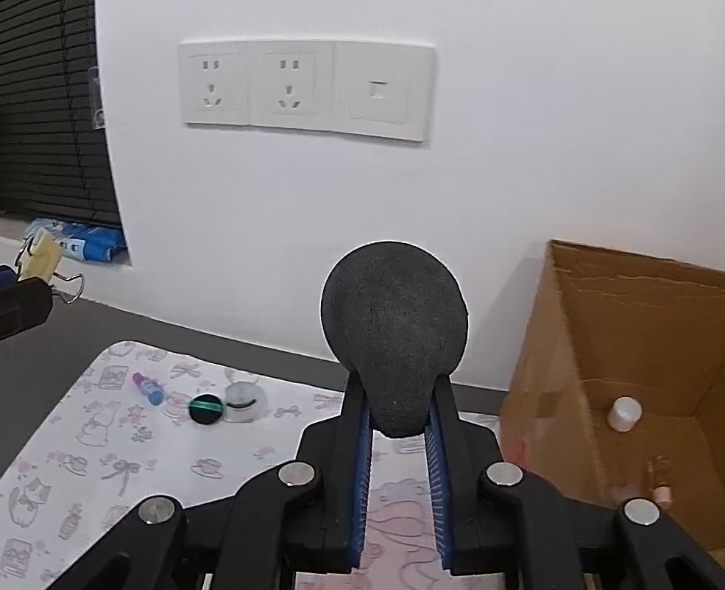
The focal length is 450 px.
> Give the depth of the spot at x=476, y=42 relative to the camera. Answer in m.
0.326 m
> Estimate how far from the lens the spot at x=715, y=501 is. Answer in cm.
34.5 cm
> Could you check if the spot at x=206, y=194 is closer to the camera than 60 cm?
yes
